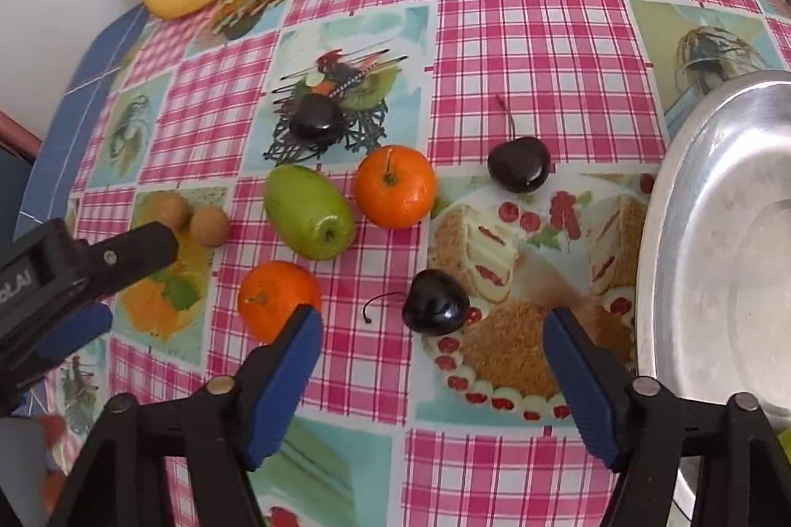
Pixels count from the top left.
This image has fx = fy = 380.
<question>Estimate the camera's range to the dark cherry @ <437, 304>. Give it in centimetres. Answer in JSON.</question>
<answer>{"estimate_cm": 14.5}</answer>
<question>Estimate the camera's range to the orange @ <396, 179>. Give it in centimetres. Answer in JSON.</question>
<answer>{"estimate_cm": 15.7}</answer>
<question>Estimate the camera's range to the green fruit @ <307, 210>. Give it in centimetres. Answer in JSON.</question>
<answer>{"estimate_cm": 15.7}</answer>
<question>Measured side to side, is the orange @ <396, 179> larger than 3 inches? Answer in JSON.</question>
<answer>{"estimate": false}</answer>
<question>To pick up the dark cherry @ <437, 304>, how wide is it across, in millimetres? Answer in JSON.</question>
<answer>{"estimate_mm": 25}</answer>
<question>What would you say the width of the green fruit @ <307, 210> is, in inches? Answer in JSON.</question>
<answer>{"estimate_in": 1.3}</answer>
